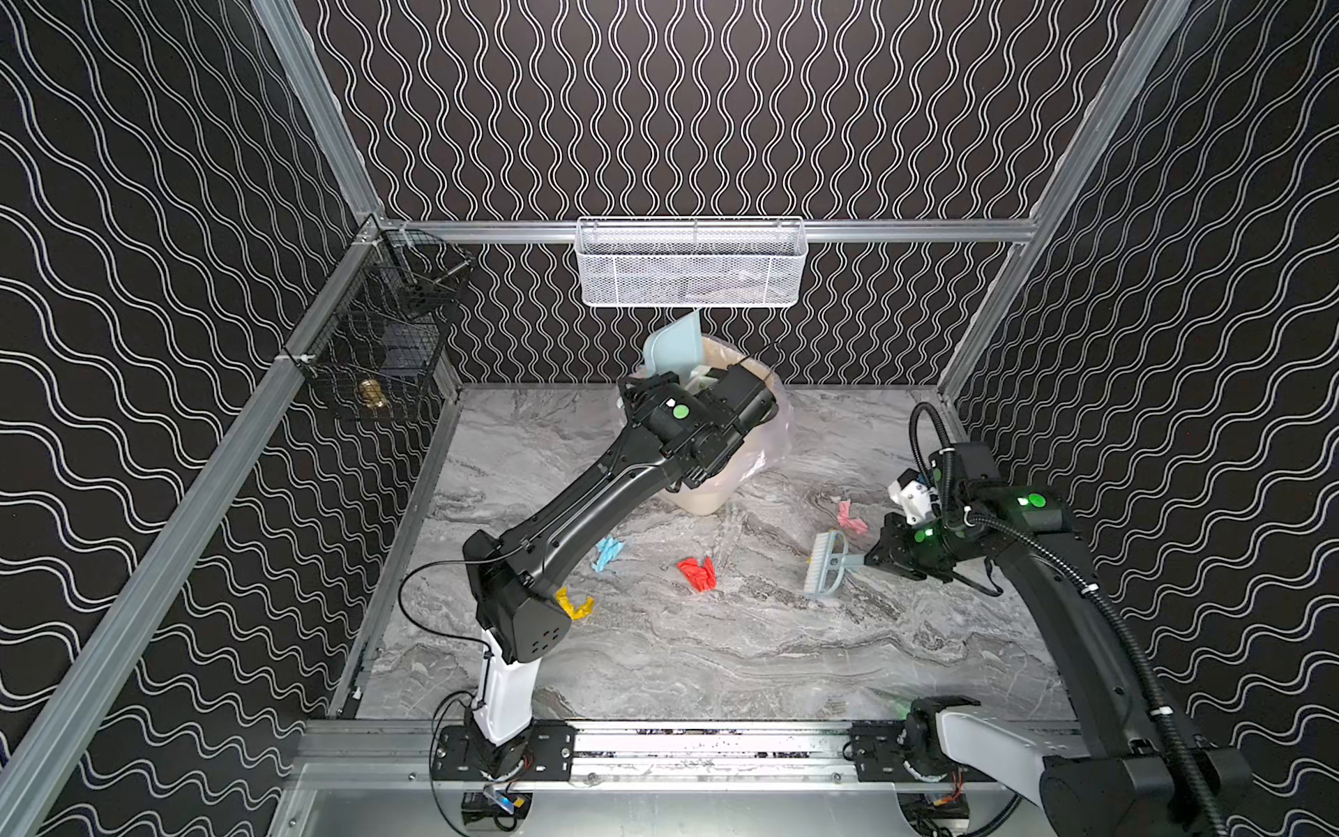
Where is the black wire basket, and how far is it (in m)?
(376, 342), 0.941 m
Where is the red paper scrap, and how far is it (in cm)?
(701, 575), 91.1 cm
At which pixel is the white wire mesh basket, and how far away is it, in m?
(716, 262), 1.039 m
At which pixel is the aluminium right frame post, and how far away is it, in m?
(1144, 47), 0.722 m
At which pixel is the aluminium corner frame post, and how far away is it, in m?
(302, 58), 0.733 m
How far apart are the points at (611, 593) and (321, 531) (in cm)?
46.7
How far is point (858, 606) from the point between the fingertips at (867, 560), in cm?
19.0
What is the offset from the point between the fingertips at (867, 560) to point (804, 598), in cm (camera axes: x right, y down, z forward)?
-5.2, 10.1, 15.6
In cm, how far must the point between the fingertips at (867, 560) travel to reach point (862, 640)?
20.1
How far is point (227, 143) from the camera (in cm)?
63.9
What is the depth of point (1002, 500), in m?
0.512
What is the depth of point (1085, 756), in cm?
47.5
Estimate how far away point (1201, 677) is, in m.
0.654
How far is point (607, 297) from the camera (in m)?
0.915
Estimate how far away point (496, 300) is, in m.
1.090
